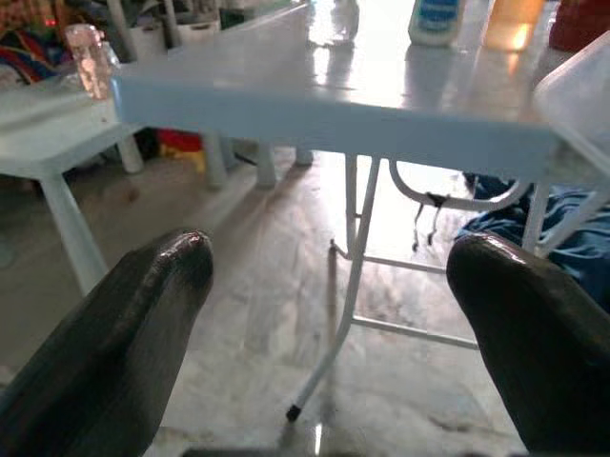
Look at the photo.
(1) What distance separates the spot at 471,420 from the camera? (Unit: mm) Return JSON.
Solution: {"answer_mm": 839}
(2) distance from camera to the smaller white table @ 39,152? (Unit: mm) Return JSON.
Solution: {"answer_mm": 844}
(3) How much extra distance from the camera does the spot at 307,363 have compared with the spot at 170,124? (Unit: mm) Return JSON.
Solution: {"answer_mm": 602}
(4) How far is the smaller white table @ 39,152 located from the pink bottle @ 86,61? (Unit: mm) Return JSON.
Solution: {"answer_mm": 369}
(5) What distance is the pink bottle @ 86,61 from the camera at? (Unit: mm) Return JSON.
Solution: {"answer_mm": 1063}
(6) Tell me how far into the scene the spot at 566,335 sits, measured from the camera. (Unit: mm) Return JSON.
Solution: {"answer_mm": 66}
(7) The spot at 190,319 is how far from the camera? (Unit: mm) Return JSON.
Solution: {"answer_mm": 92}
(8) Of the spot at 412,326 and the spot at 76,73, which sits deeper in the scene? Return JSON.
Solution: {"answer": "spot at 76,73"}
